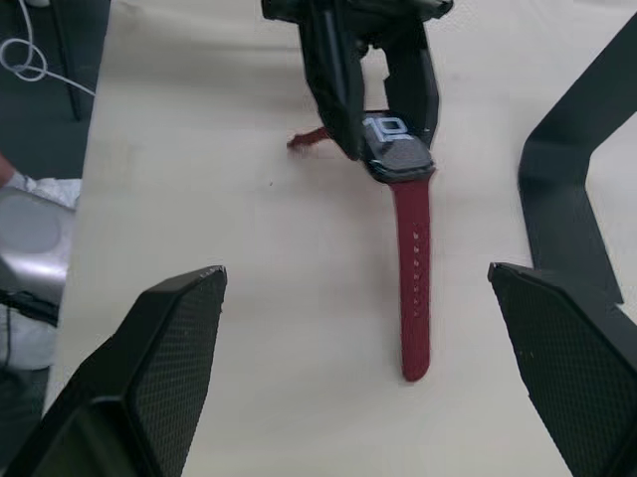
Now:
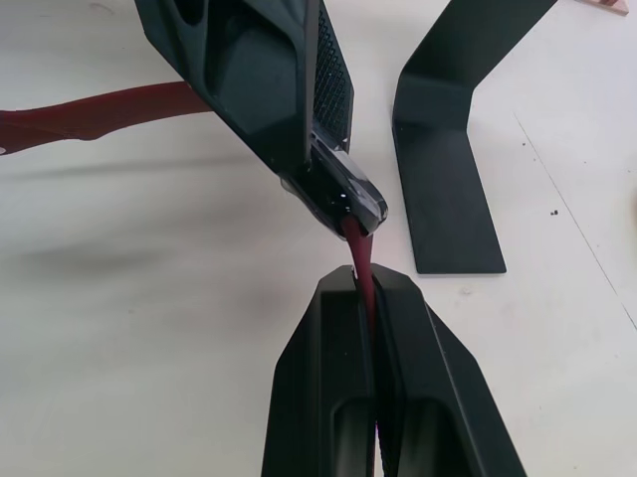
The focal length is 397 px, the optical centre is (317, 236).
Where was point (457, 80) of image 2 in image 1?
[575, 146]
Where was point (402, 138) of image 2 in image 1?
[526, 189]
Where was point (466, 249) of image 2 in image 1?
[583, 280]
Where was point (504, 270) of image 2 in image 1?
[621, 302]
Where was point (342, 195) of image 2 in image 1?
moved
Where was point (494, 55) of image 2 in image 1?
[609, 125]
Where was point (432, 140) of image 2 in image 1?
[553, 192]
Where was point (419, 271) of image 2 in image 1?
hidden
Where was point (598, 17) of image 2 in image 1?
out of view
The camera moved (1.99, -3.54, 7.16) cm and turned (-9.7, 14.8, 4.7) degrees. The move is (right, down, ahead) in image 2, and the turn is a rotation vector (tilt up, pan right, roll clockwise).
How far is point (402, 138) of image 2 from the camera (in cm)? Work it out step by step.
Match in image 1: (526, 189)
Lens distortion: small
Without the rotation = (526, 189) rotated by (9.7, -14.8, -4.7) degrees = (407, 114)
Shift in y = 114 - 138 = -24 px
Pixels from centre = 114 - 236 = -122 px
Depth = (focal length · move down - pixels from centre · move ahead) / shift = (397 · (-3.54) - (-122) · 7.16) / (-24) = (-1405.38 - (-873.52)) / (-24) = -531.86 / (-24) = 22.2 cm
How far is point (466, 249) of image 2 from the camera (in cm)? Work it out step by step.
Match in image 1: (583, 280)
Lens distortion: small
Without the rotation = (583, 280) rotated by (9.7, -14.8, -4.7) degrees = (454, 196)
Shift in y = 196 - 249 = -53 px
Pixels from centre = 196 - 236 = -40 px
Depth = (focal length · move down - pixels from centre · move ahead) / shift = (397 · (-3.54) - (-40) · 7.16) / (-53) = (-1405.38 - (-286.4)) / (-53) = -1118.98 / (-53) = 21.1 cm
